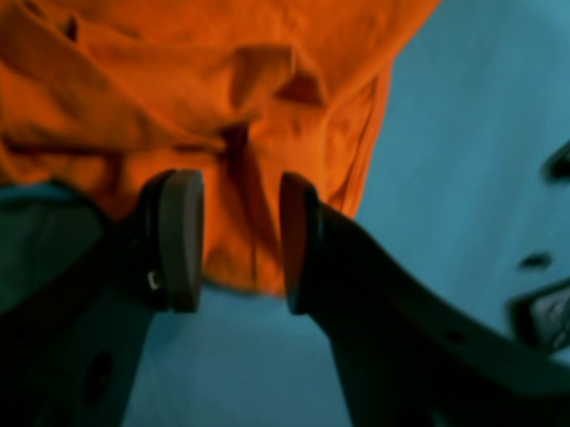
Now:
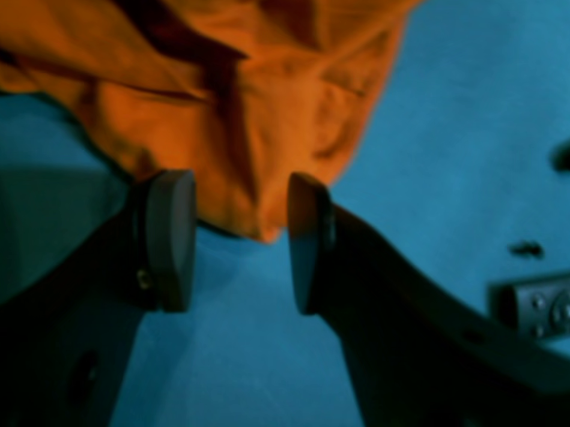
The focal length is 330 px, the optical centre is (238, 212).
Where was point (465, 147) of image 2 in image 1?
[463, 172]
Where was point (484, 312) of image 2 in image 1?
[503, 330]
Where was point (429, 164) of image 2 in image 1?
[433, 193]
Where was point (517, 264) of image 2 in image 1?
[530, 277]
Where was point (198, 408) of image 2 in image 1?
out of view
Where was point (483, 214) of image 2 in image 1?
[490, 234]
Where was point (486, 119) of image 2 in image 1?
[478, 143]
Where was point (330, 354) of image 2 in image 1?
hidden
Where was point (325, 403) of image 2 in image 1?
out of view
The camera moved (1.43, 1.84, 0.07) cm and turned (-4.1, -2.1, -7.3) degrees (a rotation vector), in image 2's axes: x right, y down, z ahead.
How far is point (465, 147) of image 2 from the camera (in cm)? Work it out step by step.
In image 1: (463, 172)
Lens distortion: small
With the camera's turn undone = (463, 172) rotated by (4.1, 2.1, 7.3) degrees = (488, 177)
Disparity in y = 177 - 147 = 30 px
Pixels from centre = 177 - 212 = -35 px
Depth = (focal length × move down - pixels from centre × move ahead) / disparity = (330 × 1.84 - (-35) × 0.07) / 30 = (607.2 - (-2.45)) / 30 = 609.65 / 30 = 20.3 cm
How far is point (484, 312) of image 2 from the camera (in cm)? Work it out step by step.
In image 1: (503, 330)
Lens distortion: small
With the camera's turn undone = (503, 330) rotated by (4.1, 2.1, 7.3) degrees = (500, 340)
Disparity in y = 340 - 312 = 28 px
Pixels from centre = 340 - 212 = 128 px
Depth = (focal length × move down - pixels from centre × move ahead) / disparity = (330 × 1.84 - 128 × 0.07) / 28 = (607.2 - 8.96) / 28 = 598.24 / 28 = 21.4 cm
